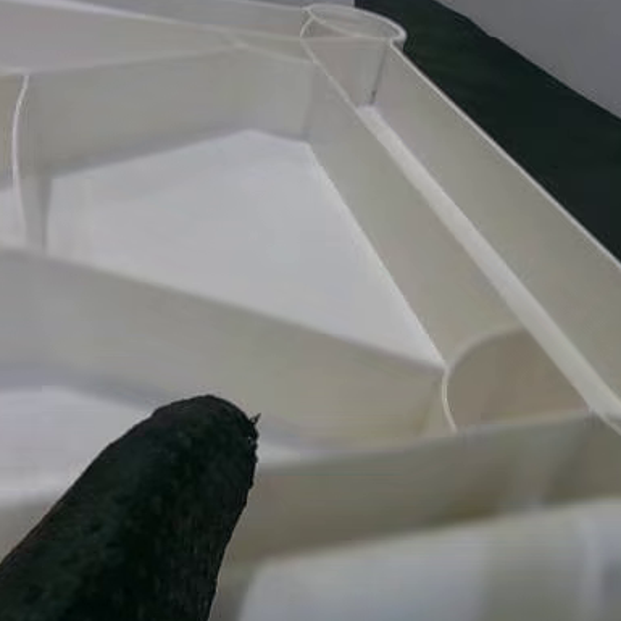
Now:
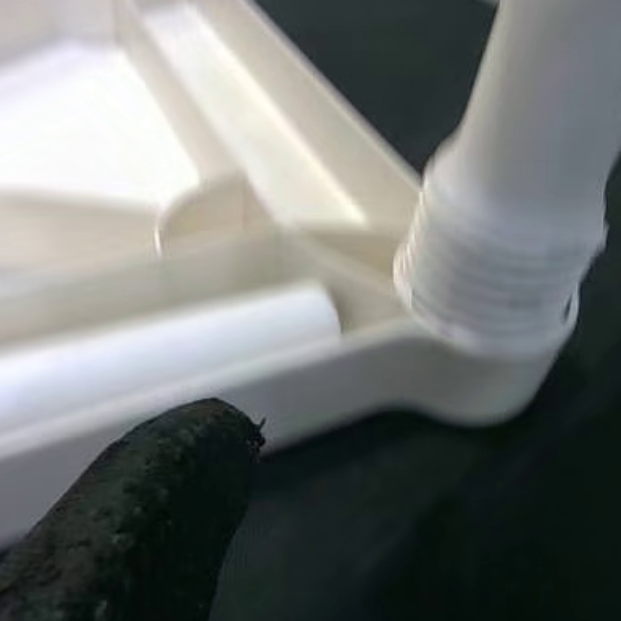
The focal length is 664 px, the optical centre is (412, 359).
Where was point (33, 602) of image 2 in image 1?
on the gripper
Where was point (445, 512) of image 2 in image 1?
out of view
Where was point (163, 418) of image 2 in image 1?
on the gripper
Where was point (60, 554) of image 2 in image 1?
on the gripper
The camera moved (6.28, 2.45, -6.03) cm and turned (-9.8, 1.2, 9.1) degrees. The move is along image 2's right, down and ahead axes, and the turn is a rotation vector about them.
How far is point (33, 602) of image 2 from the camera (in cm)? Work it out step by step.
In image 1: it moves with the camera, so can't triangulate
Depth by eye ≈ 5.4 cm
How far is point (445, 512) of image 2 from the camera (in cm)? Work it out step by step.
In image 1: out of view, so can't triangulate
Depth by eye ≈ 17.3 cm
